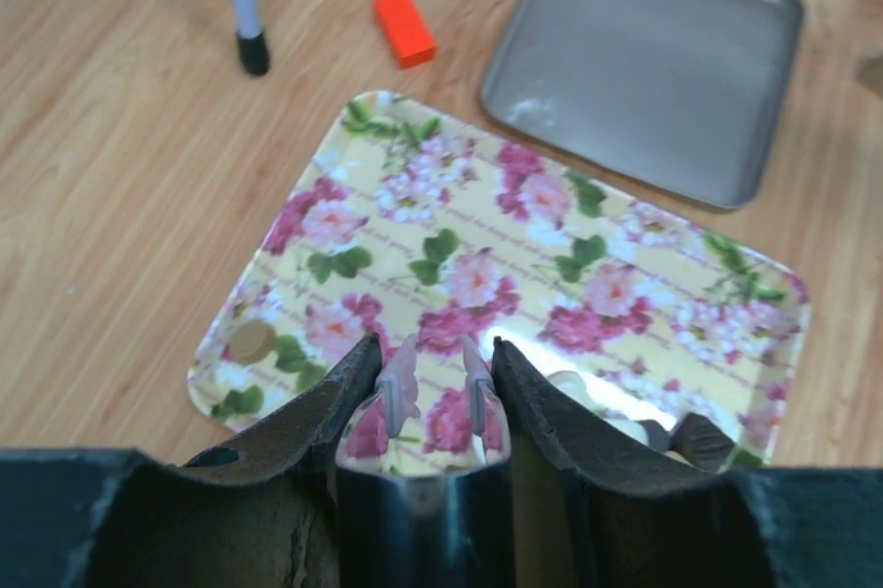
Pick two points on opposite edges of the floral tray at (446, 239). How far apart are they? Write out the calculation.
Actual span ≈ 29.6 cm
Edge pixels: (265, 240), (771, 451)
Span in the image = √((771 - 265)² + (451 - 240)²) = 548 px
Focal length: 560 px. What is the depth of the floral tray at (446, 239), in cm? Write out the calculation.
Distance = focal length × actual span / span in the image = 560 × 29.6 / 548 = 30.2 cm
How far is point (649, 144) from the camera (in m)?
0.354
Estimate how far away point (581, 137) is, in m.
0.353
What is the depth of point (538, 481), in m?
0.081
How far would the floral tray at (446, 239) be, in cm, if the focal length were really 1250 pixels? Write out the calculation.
Distance = focal length × actual span / span in the image = 1250 × 29.6 / 548 = 67.5 cm
